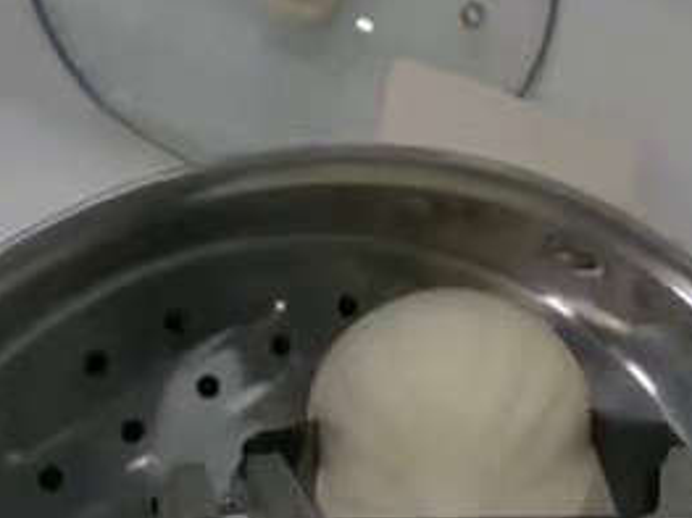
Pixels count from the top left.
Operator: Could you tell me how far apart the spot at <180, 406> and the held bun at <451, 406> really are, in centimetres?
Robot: 8.6
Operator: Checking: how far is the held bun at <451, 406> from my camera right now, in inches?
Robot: 9.0
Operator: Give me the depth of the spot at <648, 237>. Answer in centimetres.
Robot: 24.6
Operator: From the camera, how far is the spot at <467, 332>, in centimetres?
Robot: 23.6
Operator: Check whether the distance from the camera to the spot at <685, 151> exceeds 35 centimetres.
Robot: Yes
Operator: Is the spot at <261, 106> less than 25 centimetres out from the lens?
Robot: No
